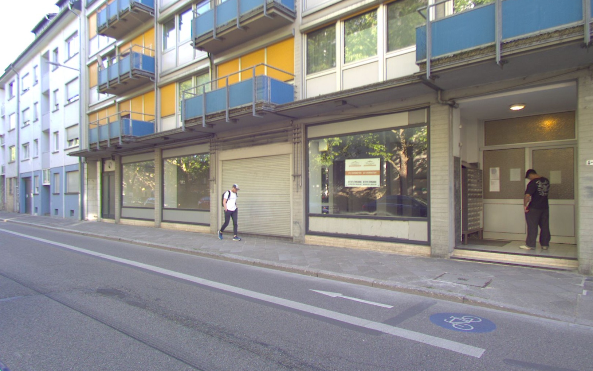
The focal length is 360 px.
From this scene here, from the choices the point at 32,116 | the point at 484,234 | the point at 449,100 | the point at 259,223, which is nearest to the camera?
the point at 449,100

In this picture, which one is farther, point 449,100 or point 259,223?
point 259,223

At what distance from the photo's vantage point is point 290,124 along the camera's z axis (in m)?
10.8

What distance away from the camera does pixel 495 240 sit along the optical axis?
362 inches

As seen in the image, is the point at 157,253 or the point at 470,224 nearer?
the point at 470,224

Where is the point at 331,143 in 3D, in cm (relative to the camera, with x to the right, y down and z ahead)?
(106, -125, 1122)

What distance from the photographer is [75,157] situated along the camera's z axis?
20.1m

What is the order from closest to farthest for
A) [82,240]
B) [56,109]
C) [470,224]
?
[470,224] < [82,240] < [56,109]

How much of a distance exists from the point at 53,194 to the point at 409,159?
2356 cm

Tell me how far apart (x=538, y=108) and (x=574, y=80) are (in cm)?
212

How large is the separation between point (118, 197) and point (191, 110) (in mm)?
9088

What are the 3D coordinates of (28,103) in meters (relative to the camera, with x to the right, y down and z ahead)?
(-21.74, -6.44, 29.02)

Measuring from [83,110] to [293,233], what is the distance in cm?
1702

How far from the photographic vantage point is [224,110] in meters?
10.5

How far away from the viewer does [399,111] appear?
8.70 m

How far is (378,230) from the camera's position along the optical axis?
8997 millimetres

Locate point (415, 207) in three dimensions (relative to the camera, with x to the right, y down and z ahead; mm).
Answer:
(5364, 971, 16556)

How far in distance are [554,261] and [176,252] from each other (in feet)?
29.4

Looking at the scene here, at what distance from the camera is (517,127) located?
30.4 ft

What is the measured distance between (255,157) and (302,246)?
11.2ft

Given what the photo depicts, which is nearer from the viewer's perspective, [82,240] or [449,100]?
[449,100]

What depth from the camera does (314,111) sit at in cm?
974

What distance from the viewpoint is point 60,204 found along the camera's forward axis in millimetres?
23621
